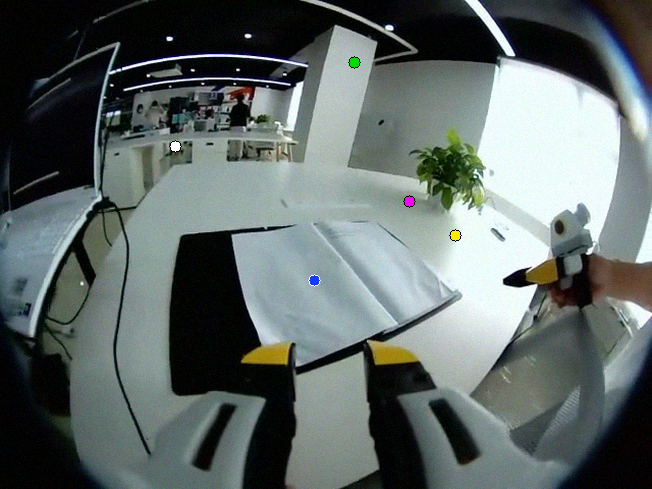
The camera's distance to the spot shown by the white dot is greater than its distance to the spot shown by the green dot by 1809 mm.
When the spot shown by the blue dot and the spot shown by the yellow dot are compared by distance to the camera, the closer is the spot shown by the blue dot.
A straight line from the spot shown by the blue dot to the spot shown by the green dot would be 3219 mm long.
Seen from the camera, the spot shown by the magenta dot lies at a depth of 893 mm.
